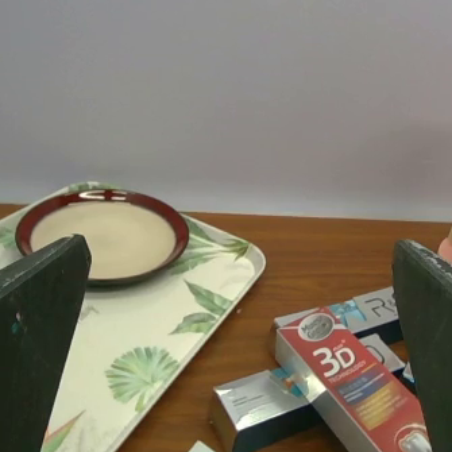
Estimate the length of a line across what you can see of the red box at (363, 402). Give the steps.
True size ≈ 6.4 cm
Edge pixels: (332, 428), (394, 378)
Size in the image = √((394 − 332)² + (428 − 378)²) = 80 px
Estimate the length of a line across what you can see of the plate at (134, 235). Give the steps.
True size ≈ 20.0 cm
Edge pixels: (15, 238), (188, 238)
Size in the image = 188 − 15 = 173 px
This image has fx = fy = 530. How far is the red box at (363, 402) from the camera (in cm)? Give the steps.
Distance = focal length × true size ÷ size in the image = 530 × 6.4 ÷ 80 = 42.4 cm
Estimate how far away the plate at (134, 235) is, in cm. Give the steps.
Distance = focal length × true size ÷ size in the image = 530 × 20.0 ÷ 173 = 61.3 cm
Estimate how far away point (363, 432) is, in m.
0.389
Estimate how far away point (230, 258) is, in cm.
67.5
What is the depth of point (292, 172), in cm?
81.6
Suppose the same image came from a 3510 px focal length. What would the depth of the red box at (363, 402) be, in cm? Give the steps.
Distance = focal length × true size ÷ size in the image = 3510 × 6.4 ÷ 80 = 280.8 cm
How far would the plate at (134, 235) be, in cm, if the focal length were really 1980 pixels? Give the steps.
Distance = focal length × true size ÷ size in the image = 1980 × 20.0 ÷ 173 = 228.9 cm
